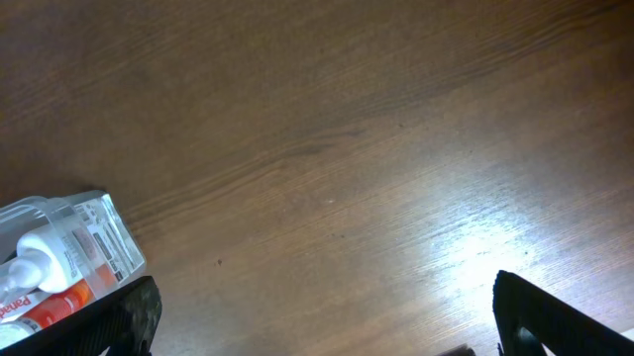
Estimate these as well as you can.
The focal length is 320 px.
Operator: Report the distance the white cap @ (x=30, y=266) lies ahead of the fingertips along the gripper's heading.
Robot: 0.142 m forward.
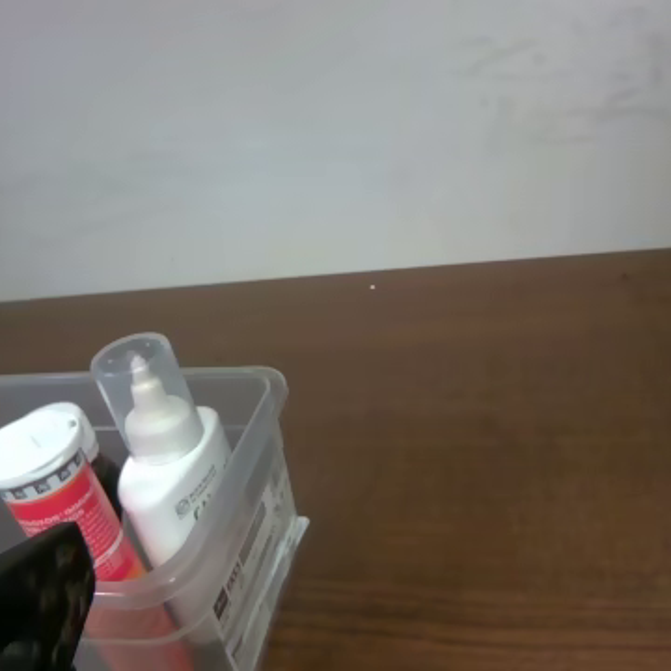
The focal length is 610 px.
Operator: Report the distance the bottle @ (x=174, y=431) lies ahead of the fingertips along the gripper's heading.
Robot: 0.133 m forward.
